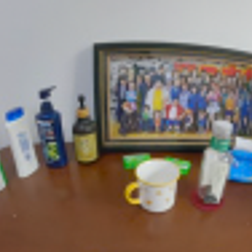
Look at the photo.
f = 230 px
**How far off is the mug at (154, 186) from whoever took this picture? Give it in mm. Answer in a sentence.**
The z-distance from the camera to the mug at (154, 186) is 462 millimeters.

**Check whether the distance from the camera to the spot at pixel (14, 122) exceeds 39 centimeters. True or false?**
true

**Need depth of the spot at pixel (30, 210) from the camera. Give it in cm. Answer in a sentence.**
The distance from the camera to the spot at pixel (30, 210) is 52 centimeters.

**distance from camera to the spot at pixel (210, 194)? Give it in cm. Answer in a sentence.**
The estimated depth of the spot at pixel (210, 194) from the camera is 49 centimeters.

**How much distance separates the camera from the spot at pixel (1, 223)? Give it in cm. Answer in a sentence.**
The spot at pixel (1, 223) has a depth from the camera of 48 centimeters.

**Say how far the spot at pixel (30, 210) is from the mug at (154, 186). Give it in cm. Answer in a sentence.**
In the real scene, the spot at pixel (30, 210) and the mug at (154, 186) are separated by 31 centimeters, point to point.

